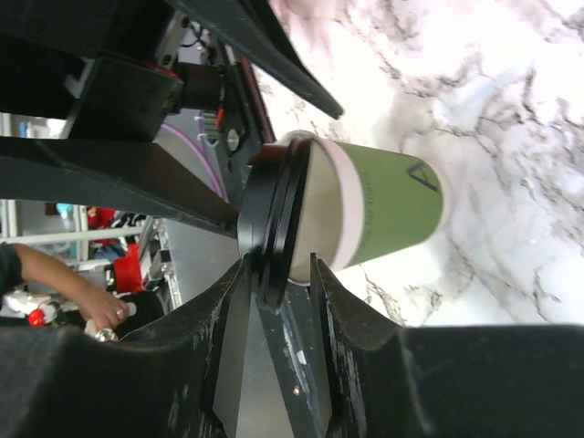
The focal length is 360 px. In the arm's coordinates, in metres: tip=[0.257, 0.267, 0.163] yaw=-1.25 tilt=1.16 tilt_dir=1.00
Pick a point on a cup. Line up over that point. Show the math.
Cup: pixel (374, 201)
Spot straight below the gripper: (281, 268)
Gap right in the image ≈ 0.002 m
Gap up in the image ≈ 0.027 m
Image right, in the arm's axes = (cos(yaw), sin(yaw)) = (cos(-1.25), sin(-1.25)) = (0.315, -0.949)
Image up, in the arm's axes = (-sin(yaw), cos(yaw)) = (0.949, 0.315)
Move = gap right × image right + gap up × image up = 0.002 × (0.315, -0.949) + 0.027 × (0.949, 0.315) = (0.026, 0.007) m
Goal = tip + move = (0.257, 0.267) + (0.026, 0.007) = (0.283, 0.274) m
Length of the move = √(0.026² + 0.007²) = 0.027 m
Lined up already (within 0.02 m)? 0.027 ≥ 0.02, so no
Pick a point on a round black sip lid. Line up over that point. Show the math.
Round black sip lid: pixel (268, 221)
Spot straight below the gripper: (281, 268)
Gap right in the image ≈ -0.004 m
Gap up in the image ≈ 0.020 m
Image right, in the arm's axes = (cos(yaw), sin(yaw)) = (cos(-1.25), sin(-1.25)) = (0.315, -0.949)
Image up, in the arm's axes = (-sin(yaw), cos(yaw)) = (0.949, 0.315)
Move = gap right × image right + gap up × image up = -0.004 × (0.315, -0.949) + 0.020 × (0.949, 0.315) = (0.018, 0.010) m
Goal = tip + move = (0.257, 0.267) + (0.018, 0.010) = (0.275, 0.277) m
Length of the move = √(0.018² + 0.010²) = 0.021 m
Lined up already (within 0.02 m)? 0.021 ≥ 0.02, so no
